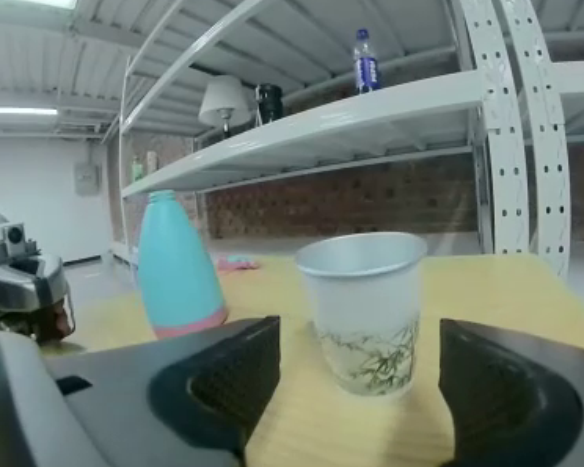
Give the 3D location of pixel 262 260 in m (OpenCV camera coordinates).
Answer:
(-0.062, 0.058, 0.518)

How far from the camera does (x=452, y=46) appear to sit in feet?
1.947

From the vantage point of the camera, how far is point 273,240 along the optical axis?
138.8 centimetres

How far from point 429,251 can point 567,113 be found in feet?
1.742

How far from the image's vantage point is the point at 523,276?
0.197 metres

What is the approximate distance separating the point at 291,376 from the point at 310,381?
16mm

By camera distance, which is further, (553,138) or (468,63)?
(468,63)

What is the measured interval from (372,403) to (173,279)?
193mm

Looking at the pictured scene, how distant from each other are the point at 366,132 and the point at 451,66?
2.250 feet

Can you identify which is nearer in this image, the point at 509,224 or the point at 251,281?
the point at 509,224

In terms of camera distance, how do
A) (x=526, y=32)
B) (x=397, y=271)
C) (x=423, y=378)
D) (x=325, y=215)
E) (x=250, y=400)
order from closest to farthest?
(x=250, y=400), (x=397, y=271), (x=423, y=378), (x=526, y=32), (x=325, y=215)

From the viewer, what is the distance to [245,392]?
0.256 ft

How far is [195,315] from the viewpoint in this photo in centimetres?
22.9

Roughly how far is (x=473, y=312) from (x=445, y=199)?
2.625 feet

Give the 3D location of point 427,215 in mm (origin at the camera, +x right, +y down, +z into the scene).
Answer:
(559, -67, 874)

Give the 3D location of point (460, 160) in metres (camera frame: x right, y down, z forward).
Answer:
(0.647, -0.280, 0.736)

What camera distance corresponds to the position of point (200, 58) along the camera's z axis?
77.9cm

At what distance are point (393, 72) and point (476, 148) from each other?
0.524 meters

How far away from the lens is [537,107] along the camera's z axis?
6.95 inches

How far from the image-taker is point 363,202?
106.8 centimetres

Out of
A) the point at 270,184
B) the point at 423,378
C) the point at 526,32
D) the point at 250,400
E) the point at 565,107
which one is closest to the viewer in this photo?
the point at 250,400

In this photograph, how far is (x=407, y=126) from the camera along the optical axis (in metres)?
0.423
